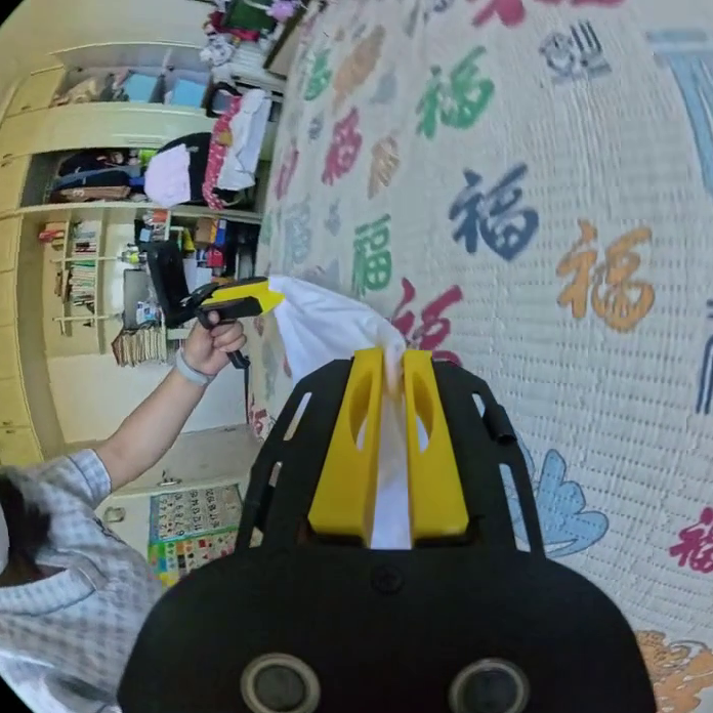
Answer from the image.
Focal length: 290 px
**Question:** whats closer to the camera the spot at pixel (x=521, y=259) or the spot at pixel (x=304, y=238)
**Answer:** the spot at pixel (x=521, y=259)

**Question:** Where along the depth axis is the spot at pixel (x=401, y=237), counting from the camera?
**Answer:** about 28.1 cm

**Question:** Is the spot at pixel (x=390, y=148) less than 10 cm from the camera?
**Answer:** no

